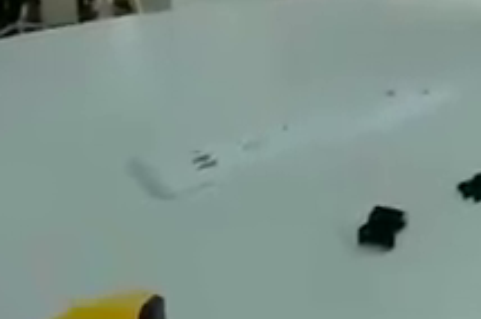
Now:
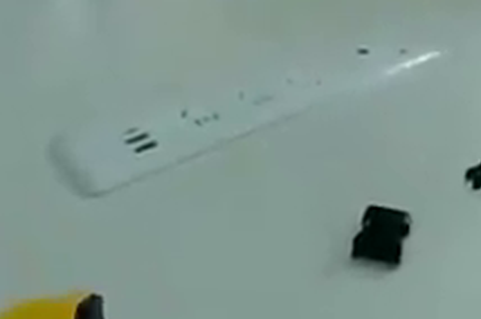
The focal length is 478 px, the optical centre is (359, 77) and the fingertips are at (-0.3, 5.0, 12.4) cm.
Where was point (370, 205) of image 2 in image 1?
[376, 205]
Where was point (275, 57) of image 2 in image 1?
[317, 97]
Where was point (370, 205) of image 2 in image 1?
[376, 205]
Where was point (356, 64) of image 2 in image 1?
[385, 101]
